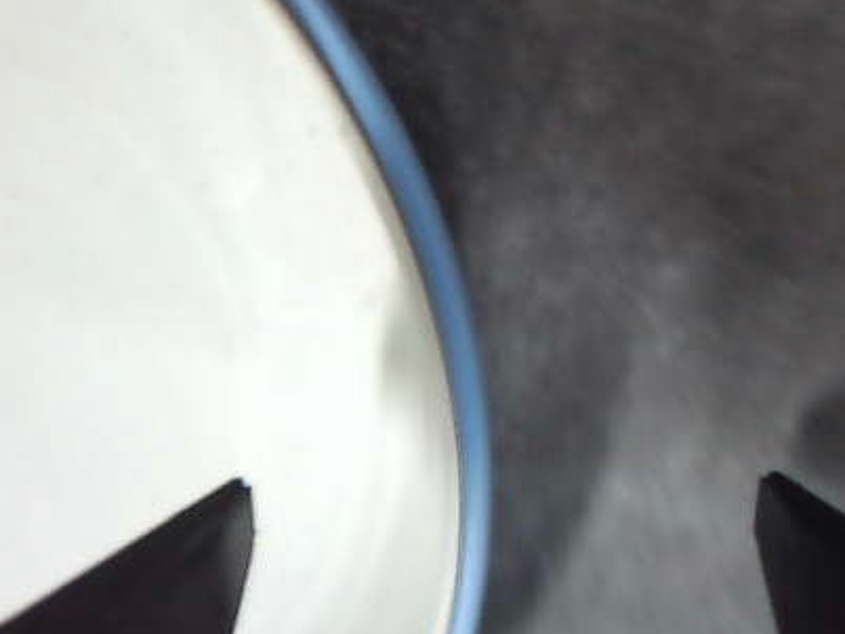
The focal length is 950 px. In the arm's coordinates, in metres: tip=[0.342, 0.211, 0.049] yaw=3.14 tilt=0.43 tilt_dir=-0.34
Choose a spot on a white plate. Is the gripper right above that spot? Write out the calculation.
White plate: at (87, 305)
Where the gripper would land: (562, 453)
Error right in the image ≈ -0.078 m
Error up in the image ≈ 0.017 m
Image right, in the arm's axes = (cos(yaw), sin(yaw)) = (cos(3.14), sin(3.14)) = (-1.000, 0.002)
Image up, in the arm's axes = (-sin(yaw), cos(yaw)) = (-0.002, -1.000)
Move = error right × image right + error up × image up = -0.078 × (-1.000, 0.002) + 0.017 × (-0.002, -1.000) = (0.078, -0.017) m
New position = tip + move = (0.342, 0.211) + (0.078, -0.017) = (0.420, 0.194) m
Distance to move = √(0.078² + (-0.017)²) = 0.080 m
Lined up (within 0.02 m)? 0.080 ≥ 0.02, so no
